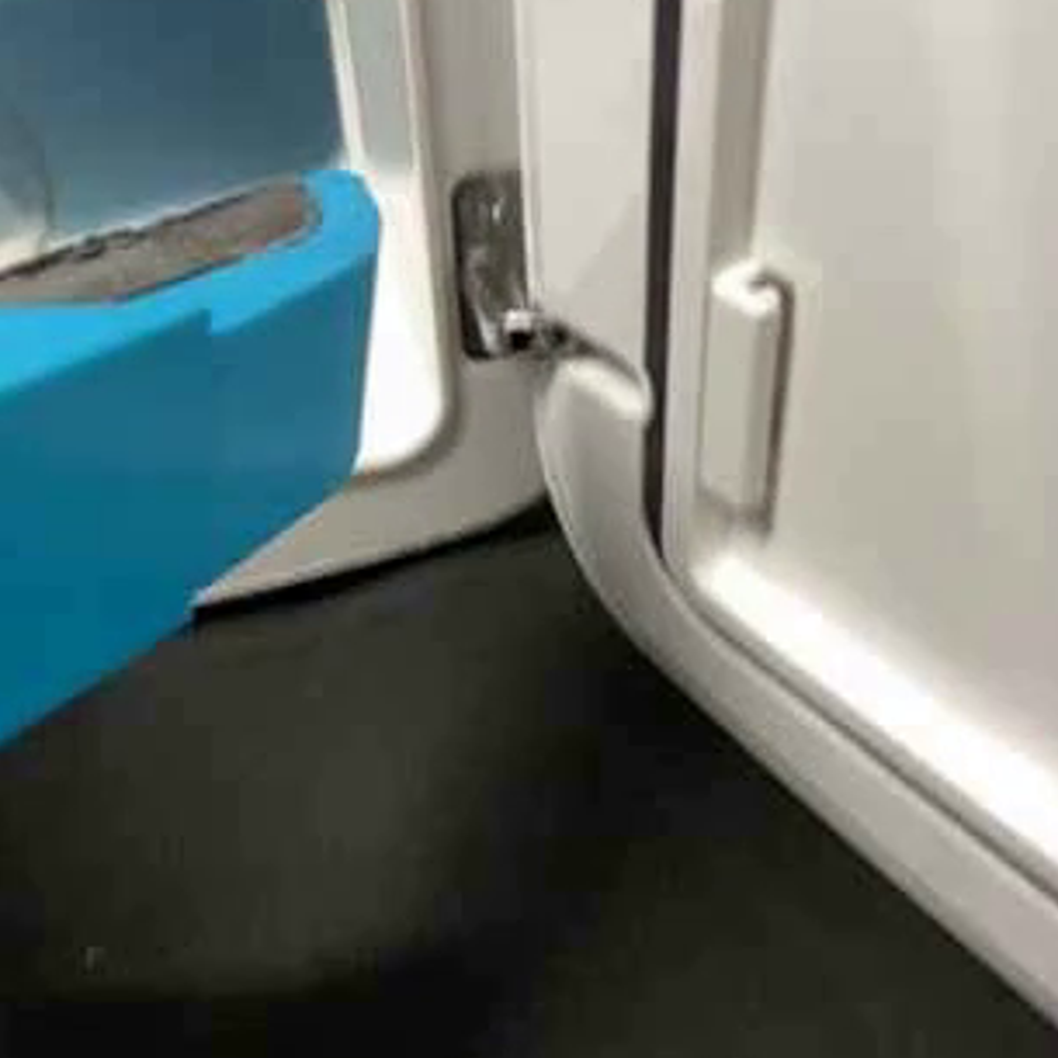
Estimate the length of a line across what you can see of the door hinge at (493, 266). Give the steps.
Physical size ~ 2.7 cm
Opposite edges: (466, 177), (519, 353)
Apparent size = sqrt((519 - 466)**2 + (353 - 177)**2) = 184 px
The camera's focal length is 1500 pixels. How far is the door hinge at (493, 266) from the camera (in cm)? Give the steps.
Depth = focal length * physical size / apparent size = 1500 * 2.7 / 184 = 22.0 cm
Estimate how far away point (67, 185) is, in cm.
31.2
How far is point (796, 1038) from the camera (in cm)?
19.5
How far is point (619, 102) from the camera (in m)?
0.18
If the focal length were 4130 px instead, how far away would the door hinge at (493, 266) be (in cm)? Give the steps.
Depth = focal length * physical size / apparent size = 4130 * 2.7 / 184 = 60.6 cm
